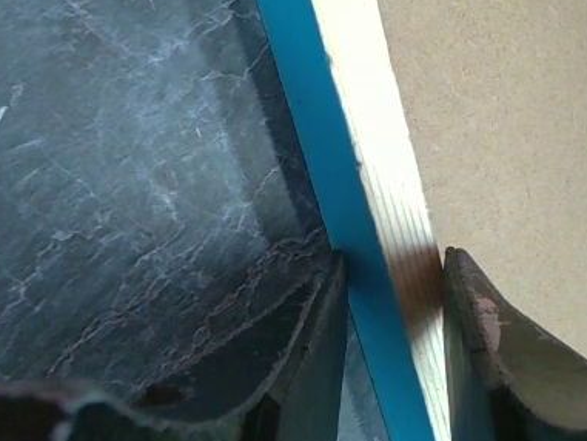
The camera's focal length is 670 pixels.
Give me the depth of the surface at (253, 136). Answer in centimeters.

The surface at (253, 136) sits about 14.0 centimeters away.

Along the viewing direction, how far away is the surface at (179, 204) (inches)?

Its depth is about 5.3 inches.

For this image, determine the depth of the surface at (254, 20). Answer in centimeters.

About 13.6 centimeters from the camera.

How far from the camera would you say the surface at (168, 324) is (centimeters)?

Estimated at 13.6 centimeters.

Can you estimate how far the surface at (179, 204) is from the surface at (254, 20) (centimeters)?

approx 4.0 centimeters

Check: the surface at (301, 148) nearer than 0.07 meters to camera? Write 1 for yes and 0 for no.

0

